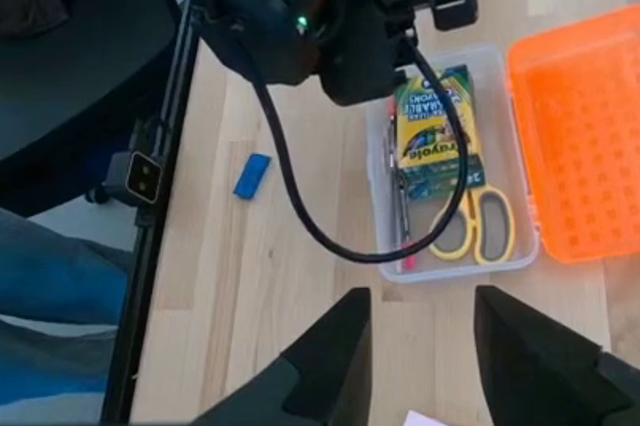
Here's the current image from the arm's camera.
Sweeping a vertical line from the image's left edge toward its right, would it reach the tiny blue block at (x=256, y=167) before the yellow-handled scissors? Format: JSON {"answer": "yes"}
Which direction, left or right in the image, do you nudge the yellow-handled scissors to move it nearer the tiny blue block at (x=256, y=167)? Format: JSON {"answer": "left"}
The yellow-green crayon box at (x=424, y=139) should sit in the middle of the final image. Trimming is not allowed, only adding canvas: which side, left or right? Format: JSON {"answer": "right"}
